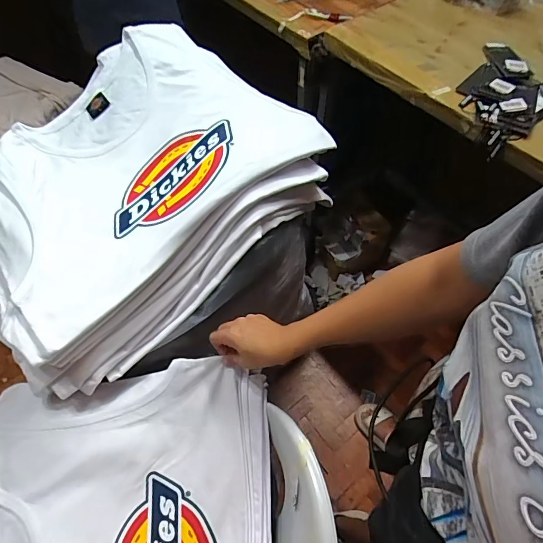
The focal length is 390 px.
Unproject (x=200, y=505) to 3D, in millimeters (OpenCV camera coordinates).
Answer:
(-92, 306, 507)

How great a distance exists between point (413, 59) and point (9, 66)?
3.822 feet

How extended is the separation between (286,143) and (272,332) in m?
0.297

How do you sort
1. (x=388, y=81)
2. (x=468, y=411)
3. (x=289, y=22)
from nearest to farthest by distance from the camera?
(x=468, y=411) → (x=388, y=81) → (x=289, y=22)

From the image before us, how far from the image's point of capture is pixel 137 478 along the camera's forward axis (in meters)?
0.509

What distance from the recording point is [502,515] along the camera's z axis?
0.706ft

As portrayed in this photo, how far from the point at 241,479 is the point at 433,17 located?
93.2cm

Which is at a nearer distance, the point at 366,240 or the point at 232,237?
the point at 232,237

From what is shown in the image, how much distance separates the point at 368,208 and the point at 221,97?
2.656 feet

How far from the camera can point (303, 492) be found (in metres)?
0.456

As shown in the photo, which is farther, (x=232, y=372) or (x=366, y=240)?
(x=366, y=240)

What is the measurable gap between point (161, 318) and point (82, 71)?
1105mm

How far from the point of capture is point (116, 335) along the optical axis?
0.536m

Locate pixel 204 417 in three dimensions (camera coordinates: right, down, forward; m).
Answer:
(-0.091, 0.199, 0.531)

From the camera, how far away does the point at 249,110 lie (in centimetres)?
63.3

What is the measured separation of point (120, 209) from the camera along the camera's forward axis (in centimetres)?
57.8

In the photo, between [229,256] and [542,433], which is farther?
[229,256]

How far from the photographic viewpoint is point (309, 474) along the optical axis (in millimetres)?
453

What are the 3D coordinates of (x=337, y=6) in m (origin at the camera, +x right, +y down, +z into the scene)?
(0.143, -0.574, 0.847)

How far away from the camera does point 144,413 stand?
527 mm

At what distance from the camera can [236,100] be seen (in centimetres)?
63.9

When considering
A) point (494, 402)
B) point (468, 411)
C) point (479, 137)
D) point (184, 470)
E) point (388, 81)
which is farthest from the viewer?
point (388, 81)

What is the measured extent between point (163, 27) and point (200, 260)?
1.429 ft
